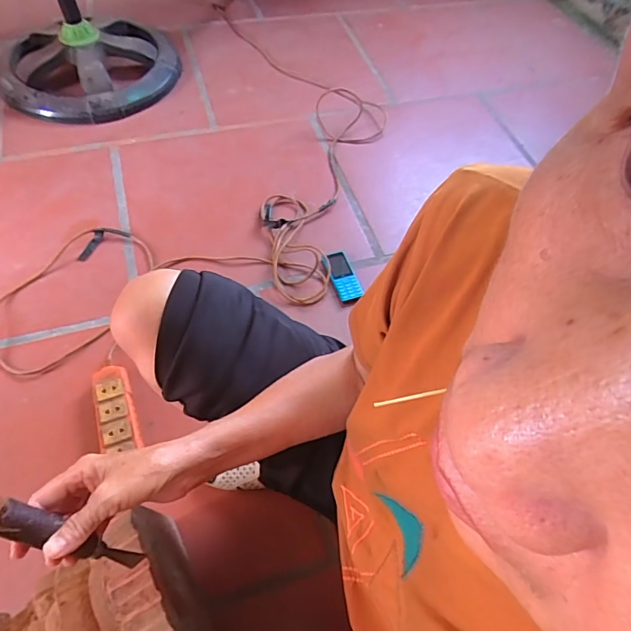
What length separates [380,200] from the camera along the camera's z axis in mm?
1107

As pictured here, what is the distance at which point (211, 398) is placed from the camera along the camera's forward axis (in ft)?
1.485

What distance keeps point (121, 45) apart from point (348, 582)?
4.676 ft

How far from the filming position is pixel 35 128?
1.165 metres

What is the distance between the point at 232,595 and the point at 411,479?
475 millimetres

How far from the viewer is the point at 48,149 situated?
1.126 m

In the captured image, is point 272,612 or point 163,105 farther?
point 163,105

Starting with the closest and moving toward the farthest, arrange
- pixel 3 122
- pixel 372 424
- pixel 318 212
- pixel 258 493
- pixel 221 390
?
pixel 372 424, pixel 221 390, pixel 258 493, pixel 318 212, pixel 3 122

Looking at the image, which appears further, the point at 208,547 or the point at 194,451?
the point at 208,547

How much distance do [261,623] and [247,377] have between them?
0.418 metres

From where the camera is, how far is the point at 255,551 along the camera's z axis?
2.282 feet

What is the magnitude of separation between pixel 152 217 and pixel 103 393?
0.433 metres

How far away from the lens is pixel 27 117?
1185 mm

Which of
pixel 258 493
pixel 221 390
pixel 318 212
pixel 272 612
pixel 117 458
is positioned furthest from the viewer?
pixel 318 212

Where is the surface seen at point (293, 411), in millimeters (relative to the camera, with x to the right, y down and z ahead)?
(-22, 93, 445)

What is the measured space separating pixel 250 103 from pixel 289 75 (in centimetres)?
19.4

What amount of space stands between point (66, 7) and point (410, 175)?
981 millimetres

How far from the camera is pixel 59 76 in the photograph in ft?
3.984

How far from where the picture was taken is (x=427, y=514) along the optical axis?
31.9cm

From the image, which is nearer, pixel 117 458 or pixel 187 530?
pixel 117 458

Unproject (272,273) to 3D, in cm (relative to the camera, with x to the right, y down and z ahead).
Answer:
(-9.1, -8.9, 96.8)

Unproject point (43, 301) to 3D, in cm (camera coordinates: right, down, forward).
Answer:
(-54.0, -2.8, 90.4)

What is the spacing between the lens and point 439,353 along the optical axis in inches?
10.95
